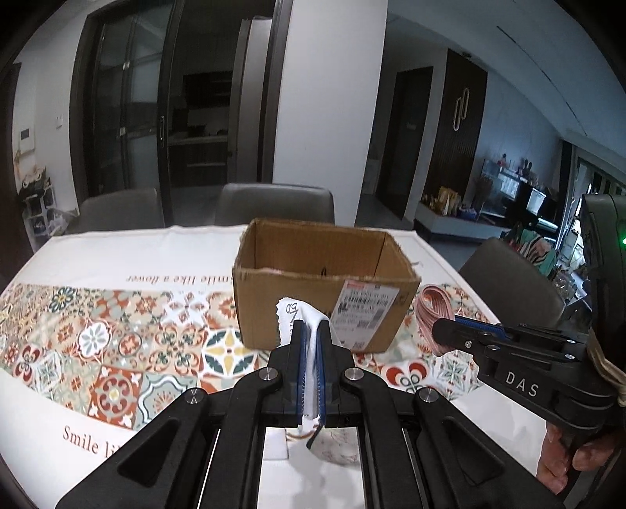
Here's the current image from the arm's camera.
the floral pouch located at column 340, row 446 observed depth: 8.7 in
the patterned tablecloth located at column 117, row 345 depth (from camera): 11.6 in
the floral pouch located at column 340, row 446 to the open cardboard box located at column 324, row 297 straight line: 7.3 in
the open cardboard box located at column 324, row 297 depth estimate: 11.2 in
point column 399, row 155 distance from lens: 114.0 in
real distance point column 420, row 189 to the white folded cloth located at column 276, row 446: 110.5 in
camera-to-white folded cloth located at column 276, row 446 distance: 8.9 in
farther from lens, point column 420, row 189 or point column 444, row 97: point column 420, row 189
